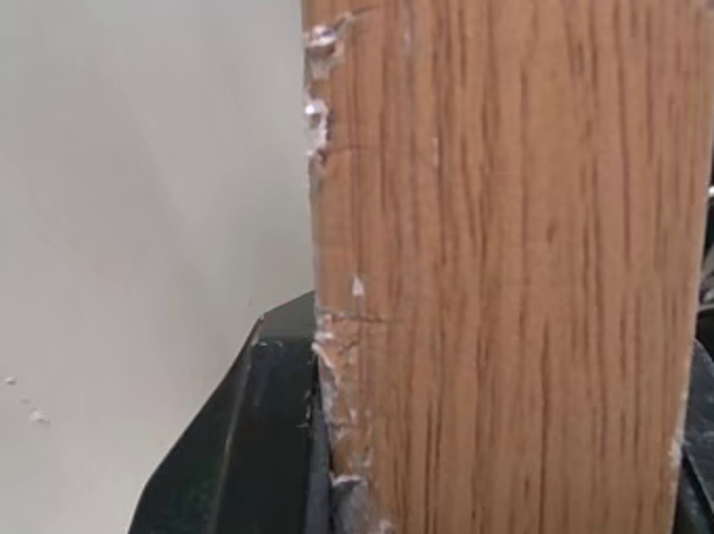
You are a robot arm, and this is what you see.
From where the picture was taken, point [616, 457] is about 6.1 centimeters away.
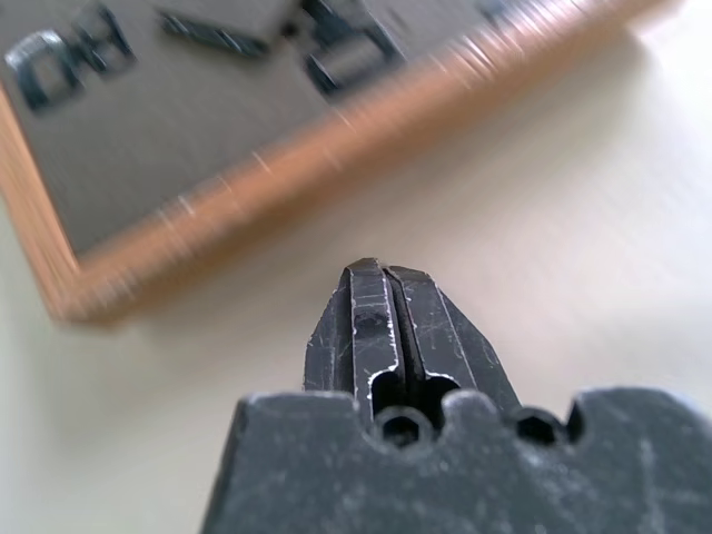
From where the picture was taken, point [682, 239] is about 11.5 centimeters away.
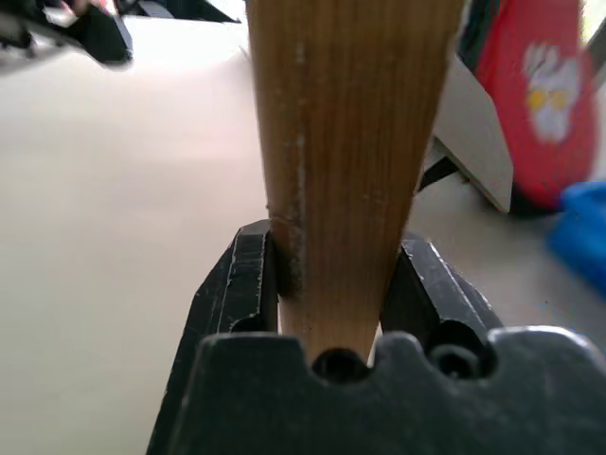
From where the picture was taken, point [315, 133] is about 6.7 centimeters away.
